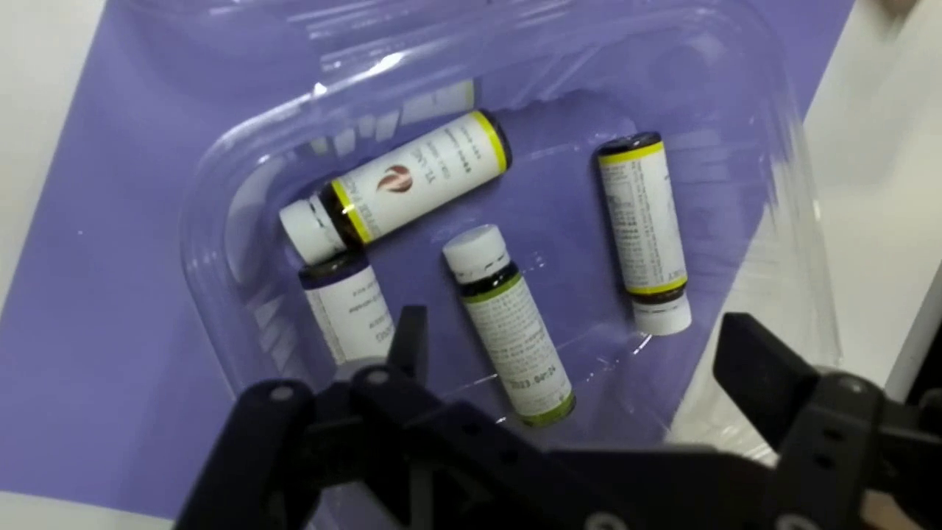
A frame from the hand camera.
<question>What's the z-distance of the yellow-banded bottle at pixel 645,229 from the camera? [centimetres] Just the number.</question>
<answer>20.6</answer>
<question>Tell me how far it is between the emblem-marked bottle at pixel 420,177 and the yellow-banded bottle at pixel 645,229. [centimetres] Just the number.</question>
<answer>8.8</answer>
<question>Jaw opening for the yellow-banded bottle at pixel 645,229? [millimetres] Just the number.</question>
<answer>24</answer>
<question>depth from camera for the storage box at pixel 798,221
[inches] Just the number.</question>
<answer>9.9</answer>
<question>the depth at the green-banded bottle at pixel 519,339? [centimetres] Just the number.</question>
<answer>19.7</answer>
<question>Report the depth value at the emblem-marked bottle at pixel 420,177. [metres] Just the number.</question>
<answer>0.180</answer>
